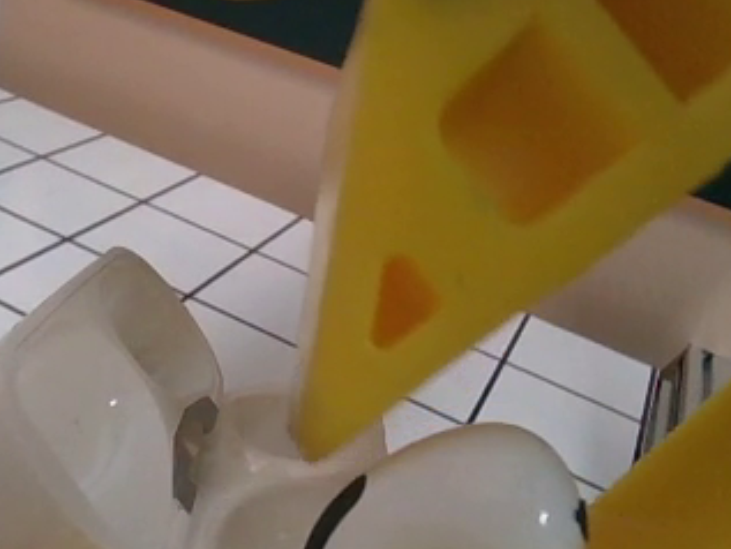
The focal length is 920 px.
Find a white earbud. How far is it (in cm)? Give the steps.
Location: (471, 522)
Opposite edges: (315, 521), (585, 531)
Size in the image = √((585 − 315)² + (531 − 521)²) = 270 px
Actual size ≈ 2.0 cm
Depth = focal length × actual size ÷ size in the image = 920 × 2.0 ÷ 270 = 6.8 cm
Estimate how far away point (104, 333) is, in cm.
8.7
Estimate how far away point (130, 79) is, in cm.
85.8
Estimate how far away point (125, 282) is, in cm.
9.6
